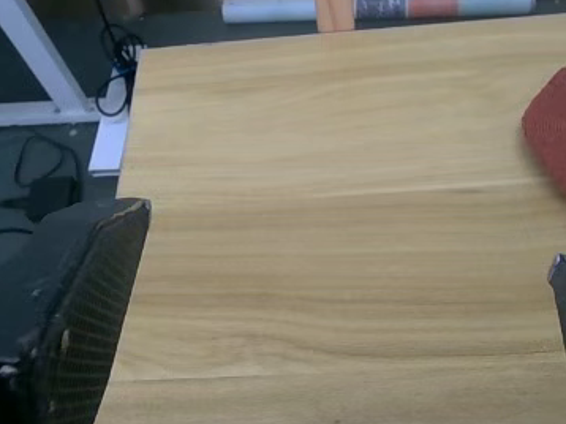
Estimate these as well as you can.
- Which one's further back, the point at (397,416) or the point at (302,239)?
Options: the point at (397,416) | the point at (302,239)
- the point at (302,239)
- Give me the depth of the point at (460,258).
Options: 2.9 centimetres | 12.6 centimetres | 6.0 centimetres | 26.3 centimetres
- 26.3 centimetres
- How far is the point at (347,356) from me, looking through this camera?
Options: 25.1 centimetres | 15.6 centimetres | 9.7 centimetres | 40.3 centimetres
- 25.1 centimetres
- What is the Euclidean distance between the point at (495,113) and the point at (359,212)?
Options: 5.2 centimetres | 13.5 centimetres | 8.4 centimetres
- 8.4 centimetres
